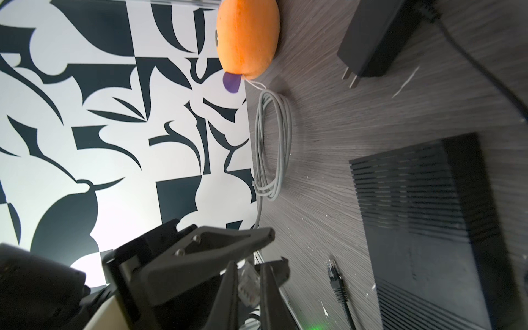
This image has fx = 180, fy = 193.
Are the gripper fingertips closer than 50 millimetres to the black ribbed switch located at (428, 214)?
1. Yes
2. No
2
